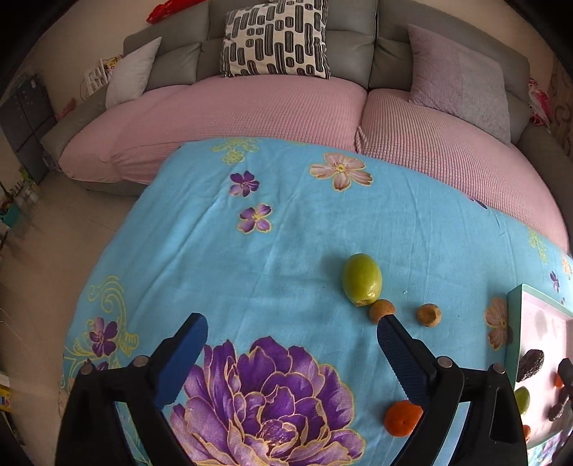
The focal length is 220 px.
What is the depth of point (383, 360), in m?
0.17
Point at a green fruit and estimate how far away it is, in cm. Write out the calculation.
Pixel: (361, 275)
Edges: (356, 254), (366, 305)
Apparent size = sqrt((366 - 356)^2 + (305 - 254)^2) = 52 px
Real size: about 4.9 cm
Depth = focal length * real size / apparent size = 220 * 4.9 / 52 = 20.7 cm
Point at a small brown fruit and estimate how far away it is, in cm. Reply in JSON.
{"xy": [428, 314], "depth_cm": 17.9}
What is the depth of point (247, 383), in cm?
16.5
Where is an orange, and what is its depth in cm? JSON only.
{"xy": [403, 416], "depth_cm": 12.7}
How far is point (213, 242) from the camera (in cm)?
23.7
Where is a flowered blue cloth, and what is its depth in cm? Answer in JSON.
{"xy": [243, 233], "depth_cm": 24.2}
